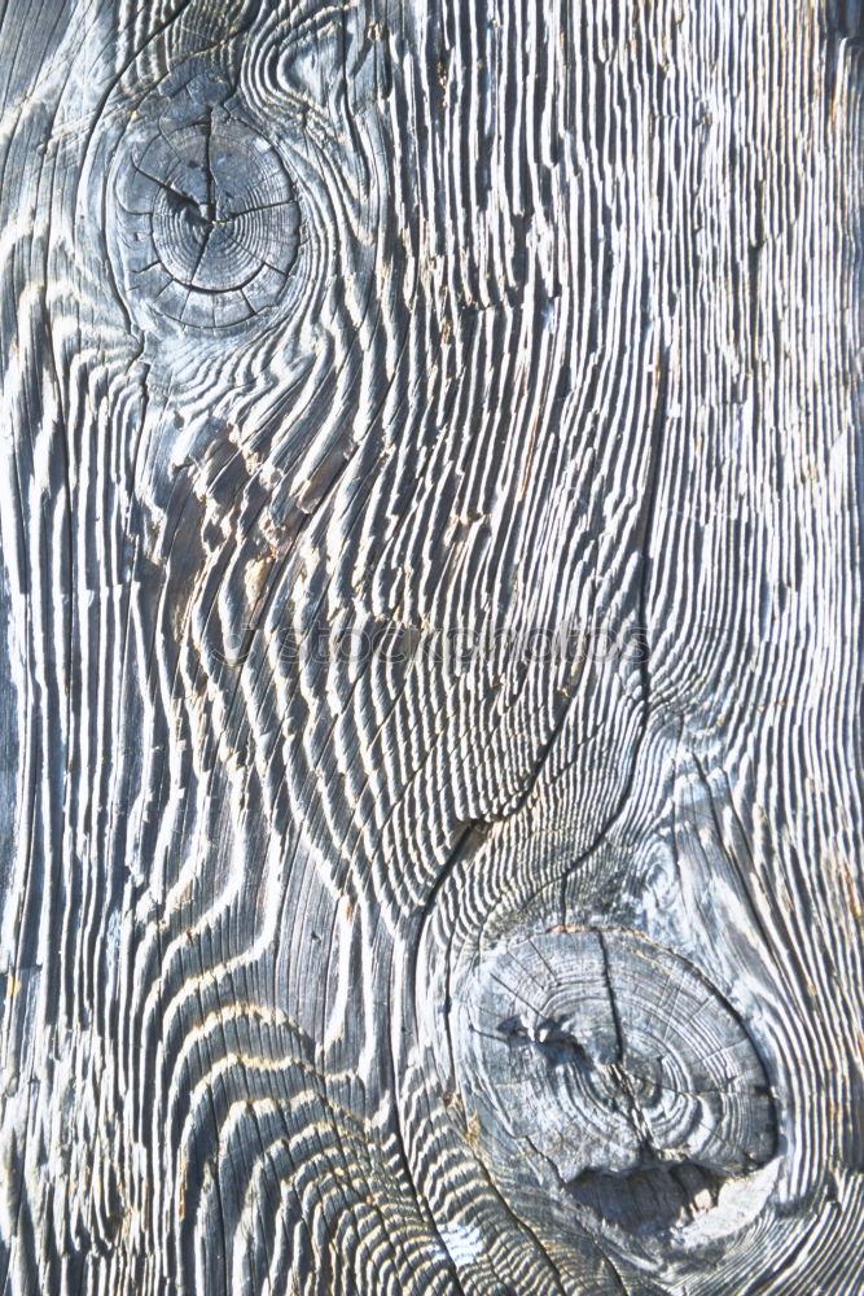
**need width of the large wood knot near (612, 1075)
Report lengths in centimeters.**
5.2

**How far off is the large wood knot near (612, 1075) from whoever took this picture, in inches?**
9.1

